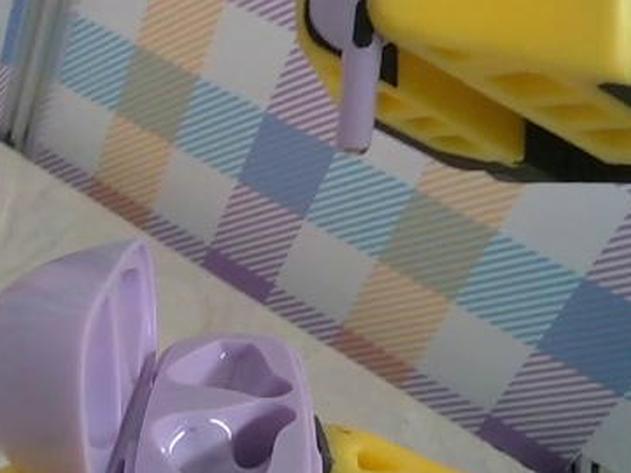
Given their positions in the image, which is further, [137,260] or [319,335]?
[319,335]

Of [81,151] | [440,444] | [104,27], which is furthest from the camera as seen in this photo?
[81,151]

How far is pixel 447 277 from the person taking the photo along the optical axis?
72.5 centimetres

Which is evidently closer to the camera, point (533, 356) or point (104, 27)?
point (533, 356)

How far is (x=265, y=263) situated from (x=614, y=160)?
0.662 metres

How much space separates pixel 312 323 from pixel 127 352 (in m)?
0.713

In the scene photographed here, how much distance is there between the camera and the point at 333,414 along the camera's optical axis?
0.614 metres

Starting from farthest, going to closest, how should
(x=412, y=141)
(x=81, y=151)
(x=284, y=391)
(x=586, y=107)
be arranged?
1. (x=81, y=151)
2. (x=412, y=141)
3. (x=586, y=107)
4. (x=284, y=391)

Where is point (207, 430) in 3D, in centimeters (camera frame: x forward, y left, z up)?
(7.4, 1.2, -2.1)

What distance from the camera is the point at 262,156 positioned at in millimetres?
755

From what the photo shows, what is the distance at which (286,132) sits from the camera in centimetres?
73.8

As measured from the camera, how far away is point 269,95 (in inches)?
28.82

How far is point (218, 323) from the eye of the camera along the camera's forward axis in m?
0.654

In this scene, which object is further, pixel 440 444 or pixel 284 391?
pixel 440 444

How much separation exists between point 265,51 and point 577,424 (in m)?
0.490

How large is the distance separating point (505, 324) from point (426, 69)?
0.618 m

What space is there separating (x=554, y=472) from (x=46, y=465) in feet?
2.505

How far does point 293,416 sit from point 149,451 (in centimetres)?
1.7

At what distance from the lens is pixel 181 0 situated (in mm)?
733

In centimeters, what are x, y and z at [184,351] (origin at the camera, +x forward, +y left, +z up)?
(9.2, 1.8, -1.5)

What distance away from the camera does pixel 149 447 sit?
0.068 metres

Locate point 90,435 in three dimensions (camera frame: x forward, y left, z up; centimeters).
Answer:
(6.5, 2.2, -1.9)

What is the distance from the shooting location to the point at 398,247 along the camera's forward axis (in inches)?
28.83
